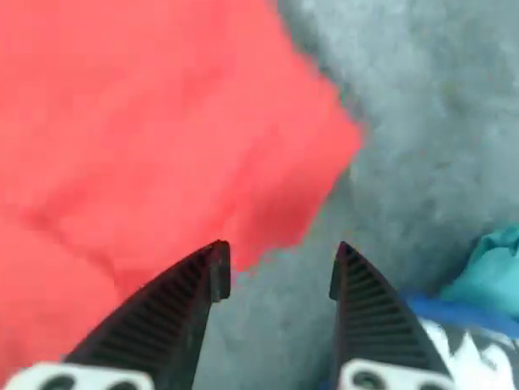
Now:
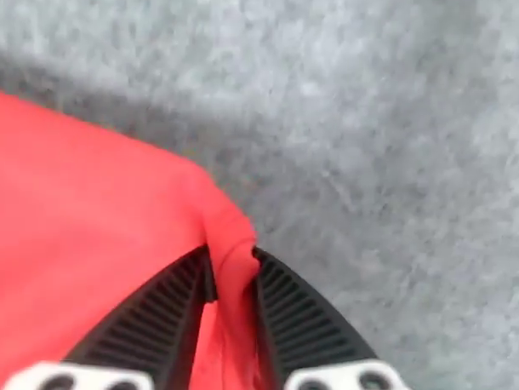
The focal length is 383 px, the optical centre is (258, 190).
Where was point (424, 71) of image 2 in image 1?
out of view
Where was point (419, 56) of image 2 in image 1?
out of view
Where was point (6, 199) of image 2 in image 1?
out of view
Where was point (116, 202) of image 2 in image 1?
out of view
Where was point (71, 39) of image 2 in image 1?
out of view
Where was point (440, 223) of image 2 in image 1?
out of view
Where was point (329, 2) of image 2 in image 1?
out of view
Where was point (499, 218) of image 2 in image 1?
out of view
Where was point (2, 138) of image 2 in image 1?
out of view
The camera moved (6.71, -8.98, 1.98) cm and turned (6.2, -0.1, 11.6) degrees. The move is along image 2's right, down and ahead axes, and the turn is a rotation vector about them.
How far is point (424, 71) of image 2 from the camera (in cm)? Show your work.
In image 1: out of view, so can't triangulate
Depth ≈ 15.8 cm
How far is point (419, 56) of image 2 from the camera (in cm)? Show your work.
In image 1: out of view, so can't triangulate
Depth ≈ 15.6 cm
